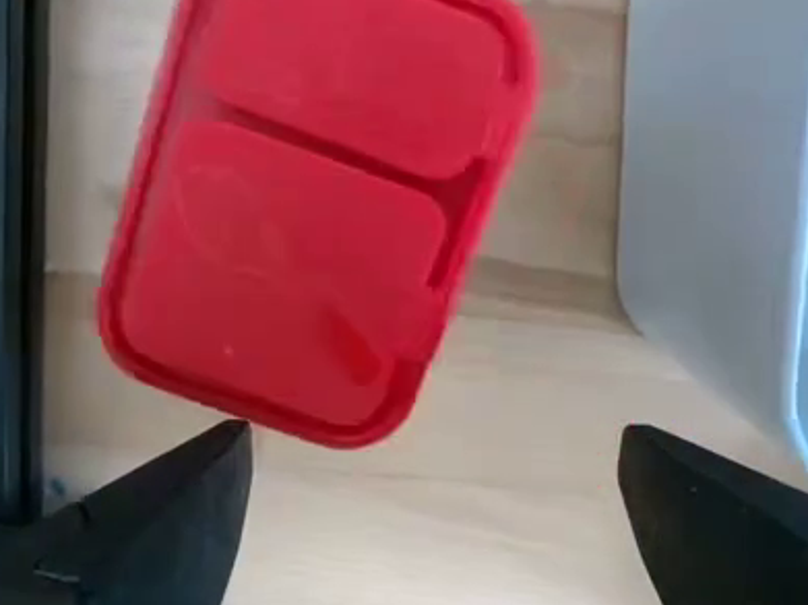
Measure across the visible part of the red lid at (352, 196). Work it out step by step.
True span ≈ 4.9 cm
Edges: (144, 130), (481, 237)
Span in the image = √((481 - 144)² + (237 - 130)²) = 354 px
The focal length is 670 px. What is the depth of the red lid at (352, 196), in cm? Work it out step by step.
Distance = focal length · true span / span in the image = 670 · 4.9 / 354 = 9.3 cm
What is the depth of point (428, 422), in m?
0.184
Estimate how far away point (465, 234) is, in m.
0.094
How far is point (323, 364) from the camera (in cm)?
9.7
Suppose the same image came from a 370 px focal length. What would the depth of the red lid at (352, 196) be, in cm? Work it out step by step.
Distance = focal length · true span / span in the image = 370 · 4.9 / 354 = 5.1 cm
